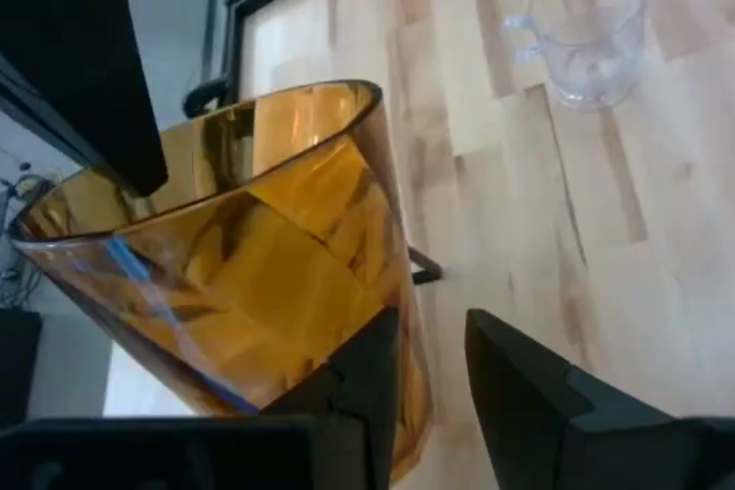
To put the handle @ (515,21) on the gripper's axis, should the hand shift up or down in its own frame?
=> Move up.
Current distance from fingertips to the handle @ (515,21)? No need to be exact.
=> It measures 0.37m.
